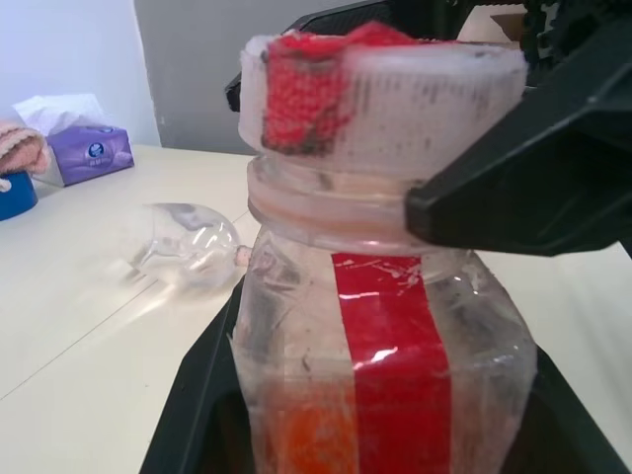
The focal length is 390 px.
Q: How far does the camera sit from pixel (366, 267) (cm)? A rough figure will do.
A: Roughly 6 cm from the viewpoint.
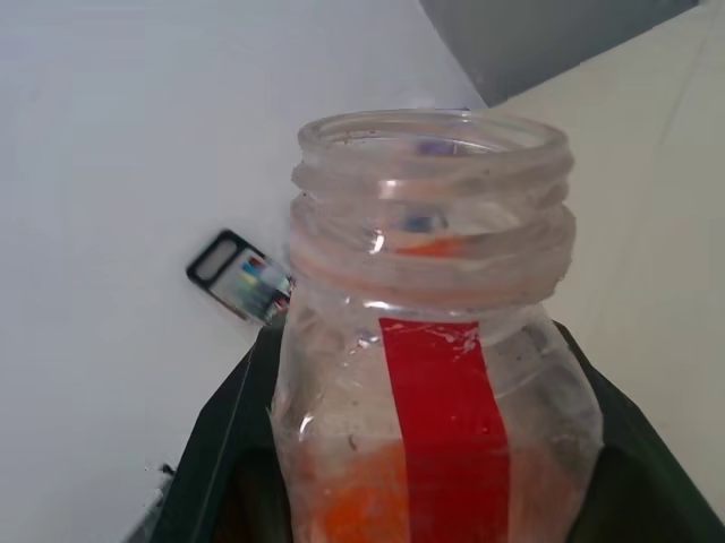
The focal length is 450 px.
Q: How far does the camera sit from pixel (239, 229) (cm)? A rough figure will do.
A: Roughly 59 cm from the viewpoint.
